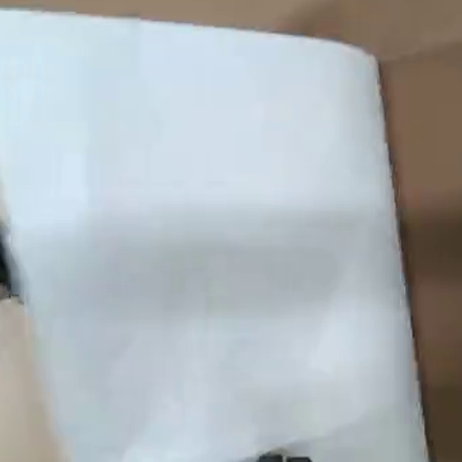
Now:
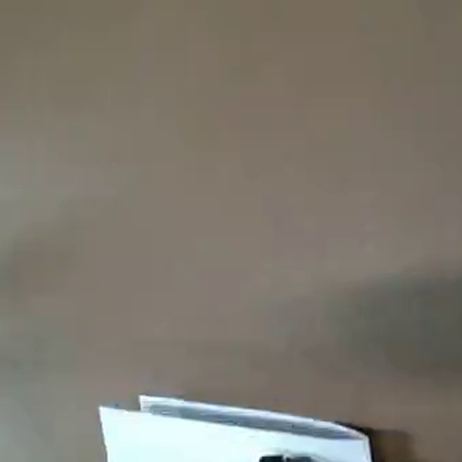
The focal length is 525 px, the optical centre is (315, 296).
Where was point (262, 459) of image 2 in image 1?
on the gripper
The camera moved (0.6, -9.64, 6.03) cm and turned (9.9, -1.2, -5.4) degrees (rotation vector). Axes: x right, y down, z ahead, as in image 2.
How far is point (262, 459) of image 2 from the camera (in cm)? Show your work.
In image 1: it moves with the camera, so can't triangulate
Estimated depth ≈ 14.8 cm
